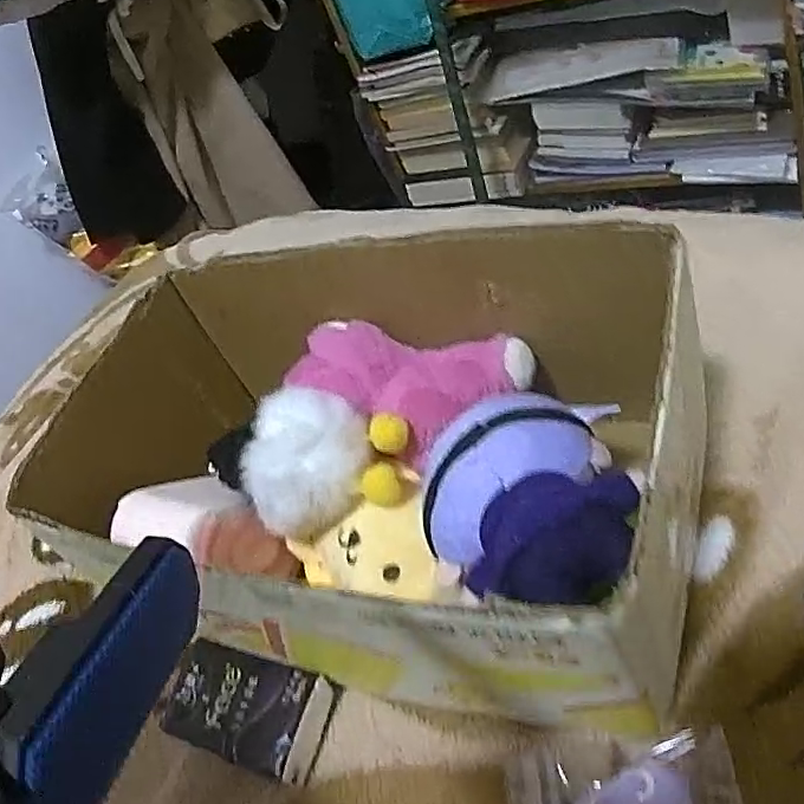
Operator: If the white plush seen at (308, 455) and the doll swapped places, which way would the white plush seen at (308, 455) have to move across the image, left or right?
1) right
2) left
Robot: 1
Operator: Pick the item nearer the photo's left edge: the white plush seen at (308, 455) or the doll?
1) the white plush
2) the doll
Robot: 1
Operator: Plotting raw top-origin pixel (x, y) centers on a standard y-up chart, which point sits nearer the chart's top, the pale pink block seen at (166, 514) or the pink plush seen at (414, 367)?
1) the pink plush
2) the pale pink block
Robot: 2
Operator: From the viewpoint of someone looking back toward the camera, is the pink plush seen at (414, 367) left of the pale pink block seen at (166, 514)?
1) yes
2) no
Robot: 1
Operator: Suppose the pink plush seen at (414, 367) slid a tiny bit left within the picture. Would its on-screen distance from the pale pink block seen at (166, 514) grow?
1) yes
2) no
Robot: 2
